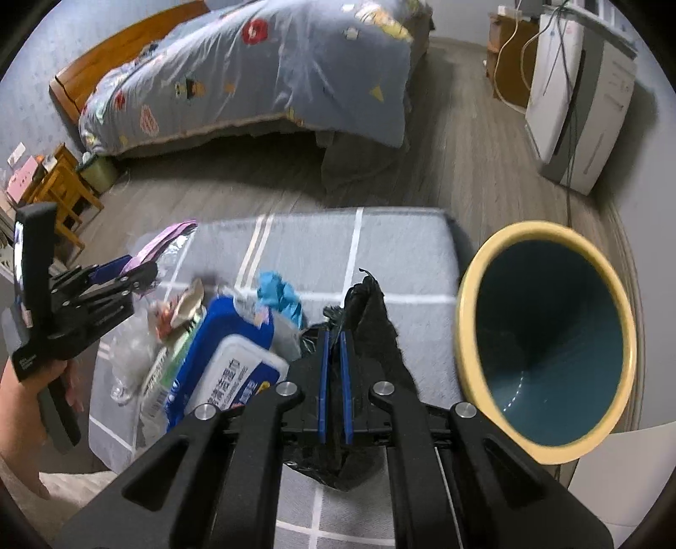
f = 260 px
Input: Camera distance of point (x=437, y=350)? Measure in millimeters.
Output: ~218 mm
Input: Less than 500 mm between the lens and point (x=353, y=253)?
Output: Yes
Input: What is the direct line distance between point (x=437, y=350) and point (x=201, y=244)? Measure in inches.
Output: ~13.1 in
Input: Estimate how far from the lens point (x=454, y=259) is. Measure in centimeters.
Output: ~26.4 cm
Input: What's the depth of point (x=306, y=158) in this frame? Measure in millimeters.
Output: ~767 mm
